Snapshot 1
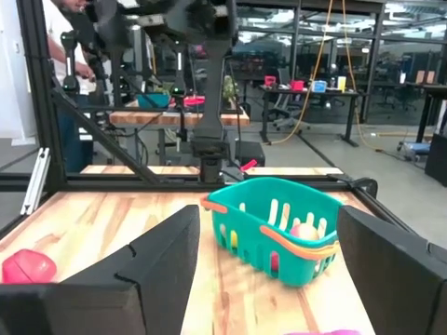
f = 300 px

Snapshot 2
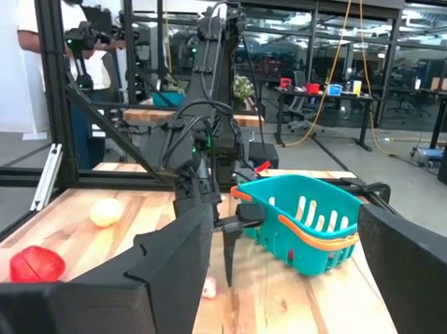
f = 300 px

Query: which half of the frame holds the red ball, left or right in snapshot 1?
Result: Left
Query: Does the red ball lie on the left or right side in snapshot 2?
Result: Left
